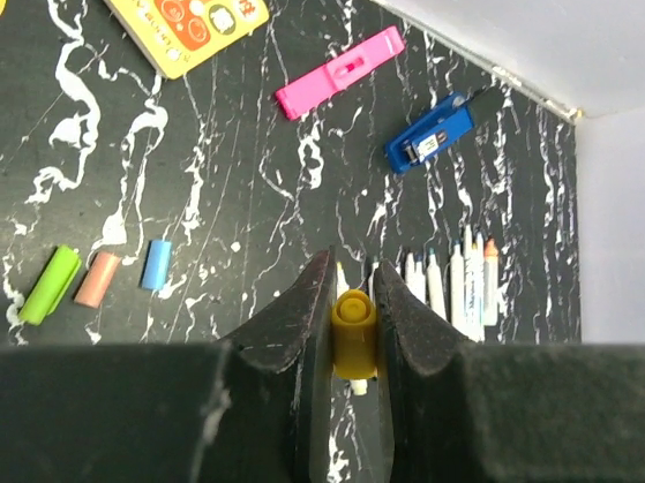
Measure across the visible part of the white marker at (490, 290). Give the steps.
Actual size ~ 9.9 cm
Edge pixels: (490, 239), (490, 325)
Apparent size = 325 - 239 = 86 px
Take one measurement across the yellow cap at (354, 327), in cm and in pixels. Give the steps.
Actual size ~ 2.4 cm
Edge pixels: (354, 289), (354, 378)
Apparent size = 378 - 289 = 89 px
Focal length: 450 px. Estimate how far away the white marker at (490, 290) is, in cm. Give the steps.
Depth = focal length * actual size / apparent size = 450 * 9.9 / 86 = 51.8 cm
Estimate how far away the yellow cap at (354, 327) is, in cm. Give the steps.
Depth = focal length * actual size / apparent size = 450 * 2.4 / 89 = 12.1 cm
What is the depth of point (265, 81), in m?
0.35
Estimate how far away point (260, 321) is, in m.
0.09
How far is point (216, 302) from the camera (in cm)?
30.7
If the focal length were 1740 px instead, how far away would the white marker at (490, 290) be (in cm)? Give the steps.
Depth = focal length * actual size / apparent size = 1740 * 9.9 / 86 = 200.3 cm
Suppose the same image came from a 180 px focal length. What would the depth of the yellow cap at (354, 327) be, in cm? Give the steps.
Depth = focal length * actual size / apparent size = 180 * 2.4 / 89 = 4.9 cm
